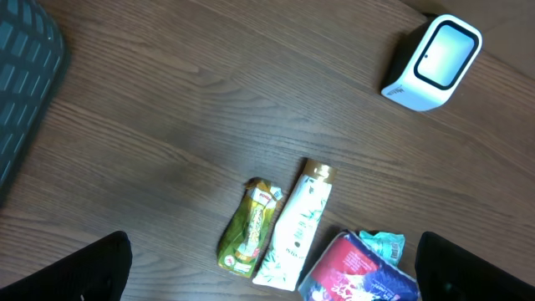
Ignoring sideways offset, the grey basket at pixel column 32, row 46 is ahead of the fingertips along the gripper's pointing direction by 23.6 cm.
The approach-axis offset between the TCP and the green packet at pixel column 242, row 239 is 21.9 cm.
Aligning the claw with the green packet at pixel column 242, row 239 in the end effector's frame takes 3.7 cm left and 20.8 cm down.
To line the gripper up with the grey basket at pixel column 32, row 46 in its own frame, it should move 25.3 cm left and 4.7 cm up.
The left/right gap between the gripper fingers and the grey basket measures 25.3 cm left.
